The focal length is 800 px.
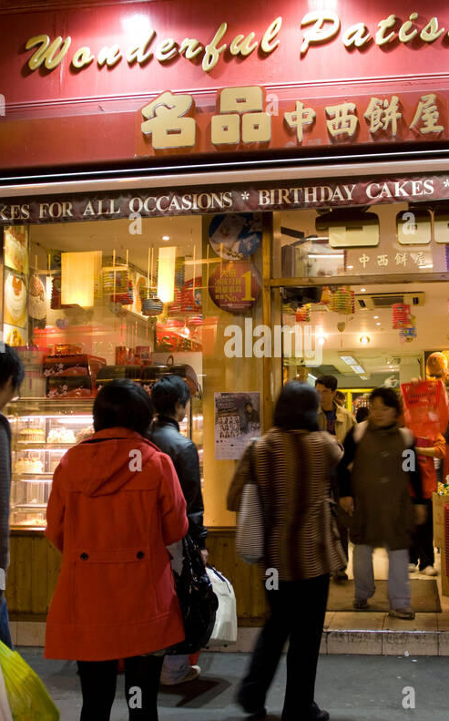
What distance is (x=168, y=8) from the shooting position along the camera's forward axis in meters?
7.23

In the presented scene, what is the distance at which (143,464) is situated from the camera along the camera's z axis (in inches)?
141

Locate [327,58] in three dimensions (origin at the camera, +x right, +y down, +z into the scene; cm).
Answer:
(88, -255, 684)

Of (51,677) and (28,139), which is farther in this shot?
(28,139)

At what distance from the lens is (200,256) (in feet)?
25.0

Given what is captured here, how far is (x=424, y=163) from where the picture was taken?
6.22 meters

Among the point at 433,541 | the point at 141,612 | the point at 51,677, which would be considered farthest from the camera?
the point at 433,541

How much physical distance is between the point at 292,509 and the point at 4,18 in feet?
18.0

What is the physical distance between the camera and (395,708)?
5183 millimetres

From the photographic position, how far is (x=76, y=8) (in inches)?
292

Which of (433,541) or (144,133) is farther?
(433,541)

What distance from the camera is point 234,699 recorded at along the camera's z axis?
5401mm

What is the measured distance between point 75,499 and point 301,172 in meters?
3.80

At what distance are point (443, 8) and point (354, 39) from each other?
781 millimetres

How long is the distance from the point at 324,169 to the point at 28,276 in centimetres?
324

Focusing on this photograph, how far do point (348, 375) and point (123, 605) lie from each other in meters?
14.6

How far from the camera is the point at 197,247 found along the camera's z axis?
25.2 feet

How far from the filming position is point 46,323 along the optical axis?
8.20 meters

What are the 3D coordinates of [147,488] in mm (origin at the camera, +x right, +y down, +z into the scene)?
(-340, 565, 3560)

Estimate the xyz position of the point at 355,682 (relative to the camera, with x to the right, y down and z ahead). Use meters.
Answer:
(0.96, 2.35, 5.75)

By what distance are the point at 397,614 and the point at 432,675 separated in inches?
31.8

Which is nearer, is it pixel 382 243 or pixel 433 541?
pixel 382 243

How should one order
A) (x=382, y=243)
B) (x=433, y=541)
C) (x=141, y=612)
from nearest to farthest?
1. (x=141, y=612)
2. (x=382, y=243)
3. (x=433, y=541)
